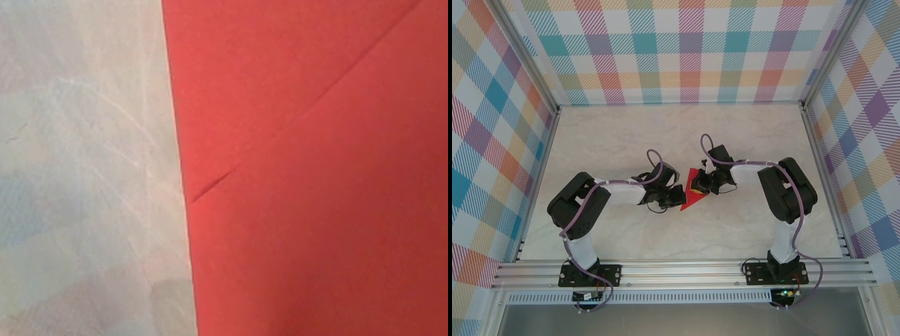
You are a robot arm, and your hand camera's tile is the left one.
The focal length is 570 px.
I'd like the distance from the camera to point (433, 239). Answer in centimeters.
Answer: 5.9 centimeters
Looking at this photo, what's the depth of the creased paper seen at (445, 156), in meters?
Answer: 0.056 meters
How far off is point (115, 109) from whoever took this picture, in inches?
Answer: 3.9 inches
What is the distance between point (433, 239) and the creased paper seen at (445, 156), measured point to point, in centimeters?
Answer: 1.0 centimeters
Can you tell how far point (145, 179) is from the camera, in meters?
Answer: 0.099 meters
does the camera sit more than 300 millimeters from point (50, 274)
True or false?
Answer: false
